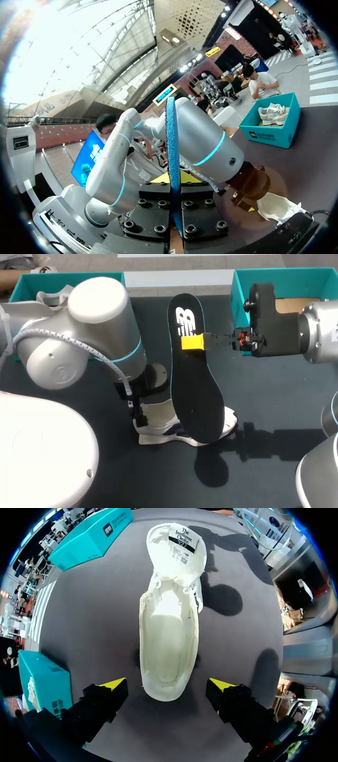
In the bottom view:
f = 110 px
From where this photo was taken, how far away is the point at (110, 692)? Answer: Approximately 6.9 cm
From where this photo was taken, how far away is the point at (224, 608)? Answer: Approximately 23.1 cm
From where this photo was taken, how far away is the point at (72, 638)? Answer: Approximately 24.0 cm
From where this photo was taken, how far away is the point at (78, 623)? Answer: Approximately 24.5 cm
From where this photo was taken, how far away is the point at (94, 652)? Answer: Approximately 23.2 cm
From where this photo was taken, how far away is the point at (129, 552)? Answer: Approximately 27.0 cm
